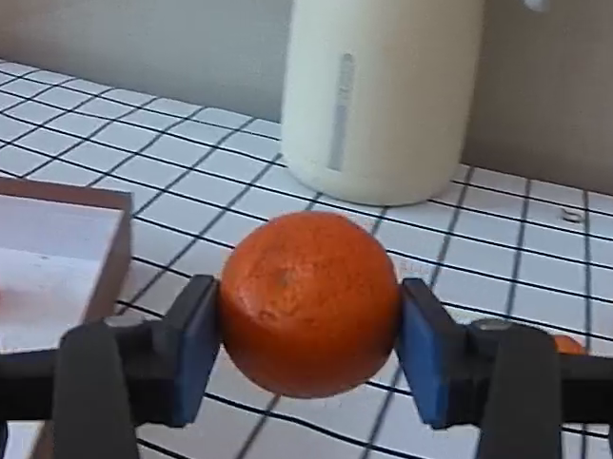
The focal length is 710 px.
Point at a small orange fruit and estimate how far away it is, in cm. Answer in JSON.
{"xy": [307, 288], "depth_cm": 13.1}
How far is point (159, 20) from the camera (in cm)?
65.9
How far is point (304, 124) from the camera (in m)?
0.494
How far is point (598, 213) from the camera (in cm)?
51.0
